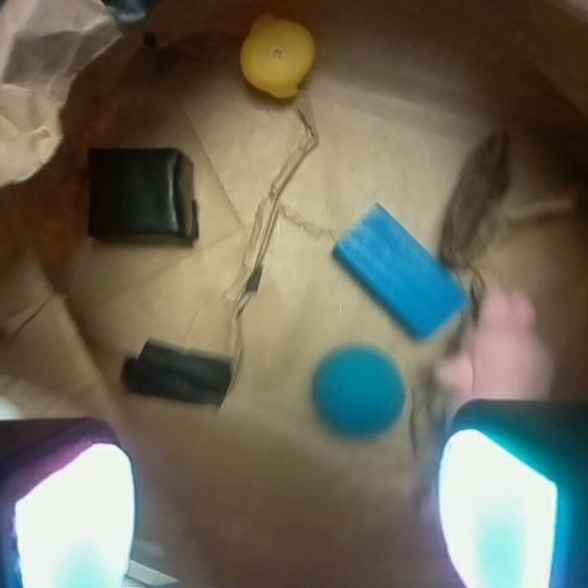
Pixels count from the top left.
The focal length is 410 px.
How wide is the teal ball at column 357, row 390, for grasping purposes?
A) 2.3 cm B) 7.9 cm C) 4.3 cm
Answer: C)
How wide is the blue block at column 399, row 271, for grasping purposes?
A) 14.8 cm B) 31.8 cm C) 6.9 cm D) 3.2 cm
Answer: D)
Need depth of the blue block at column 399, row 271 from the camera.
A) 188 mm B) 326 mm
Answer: A)
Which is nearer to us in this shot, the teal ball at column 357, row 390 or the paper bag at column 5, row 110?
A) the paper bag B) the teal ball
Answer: A)
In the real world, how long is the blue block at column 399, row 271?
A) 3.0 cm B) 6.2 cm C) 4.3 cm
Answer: B)
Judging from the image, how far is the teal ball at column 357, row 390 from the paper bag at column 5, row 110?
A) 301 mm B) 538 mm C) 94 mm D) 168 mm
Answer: D)
